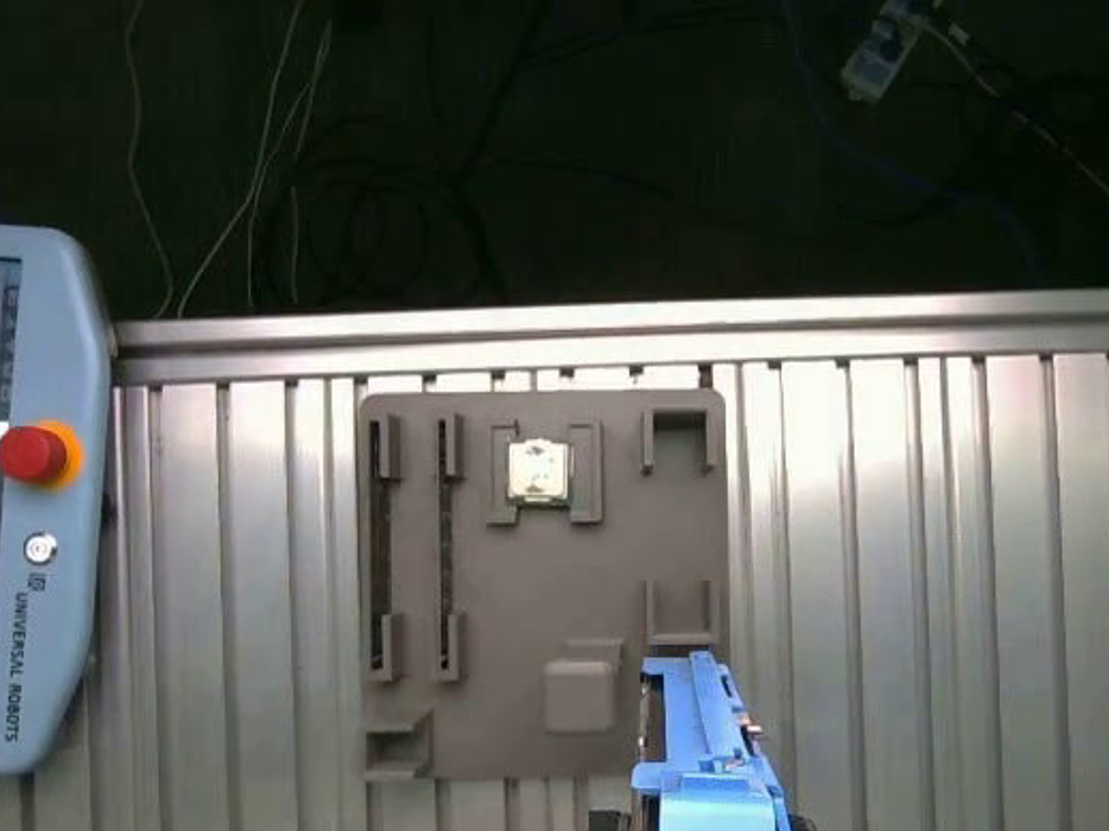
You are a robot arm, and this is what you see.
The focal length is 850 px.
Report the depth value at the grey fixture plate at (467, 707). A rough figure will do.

~19 inches

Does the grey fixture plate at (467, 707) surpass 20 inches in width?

no

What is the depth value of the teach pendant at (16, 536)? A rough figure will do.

~18 inches

